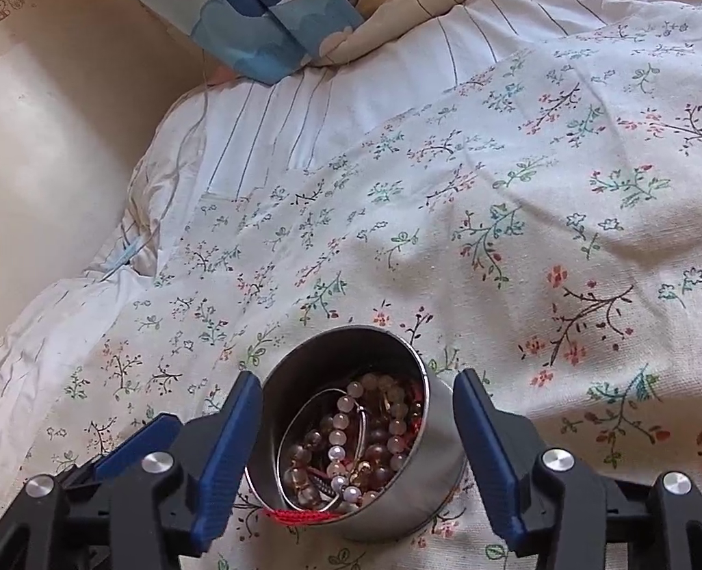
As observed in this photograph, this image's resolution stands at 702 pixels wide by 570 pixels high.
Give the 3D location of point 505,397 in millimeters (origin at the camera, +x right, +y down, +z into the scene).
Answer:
(69, 51, 175)

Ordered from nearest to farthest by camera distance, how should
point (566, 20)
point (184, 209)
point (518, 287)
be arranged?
point (518, 287), point (566, 20), point (184, 209)

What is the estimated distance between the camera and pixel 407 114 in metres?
0.456

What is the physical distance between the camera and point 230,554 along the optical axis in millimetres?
187

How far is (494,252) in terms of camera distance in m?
0.208

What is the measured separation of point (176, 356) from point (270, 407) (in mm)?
208

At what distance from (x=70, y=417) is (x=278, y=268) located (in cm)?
29.7

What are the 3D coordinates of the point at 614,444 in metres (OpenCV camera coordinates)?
(0.093, 0.057, 0.120)

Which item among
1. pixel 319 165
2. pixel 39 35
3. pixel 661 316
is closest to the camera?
pixel 661 316

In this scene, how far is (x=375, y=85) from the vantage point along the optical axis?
1.941ft

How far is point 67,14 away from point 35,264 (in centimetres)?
71.2

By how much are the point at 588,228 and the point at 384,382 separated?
0.118 metres

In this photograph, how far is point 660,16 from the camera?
9.53 inches

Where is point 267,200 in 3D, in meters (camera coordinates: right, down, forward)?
(-0.108, -0.109, 0.529)

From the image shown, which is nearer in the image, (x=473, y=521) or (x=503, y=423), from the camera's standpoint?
(x=503, y=423)

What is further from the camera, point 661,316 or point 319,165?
point 319,165

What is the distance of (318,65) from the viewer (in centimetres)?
78.8

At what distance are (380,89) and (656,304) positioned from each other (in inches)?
21.02

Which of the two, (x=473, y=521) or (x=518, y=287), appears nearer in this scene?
(x=473, y=521)

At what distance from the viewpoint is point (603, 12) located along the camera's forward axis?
0.324 meters

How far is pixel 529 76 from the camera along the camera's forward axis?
322 millimetres

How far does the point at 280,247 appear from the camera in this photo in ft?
1.398

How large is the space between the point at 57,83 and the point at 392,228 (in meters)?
0.990
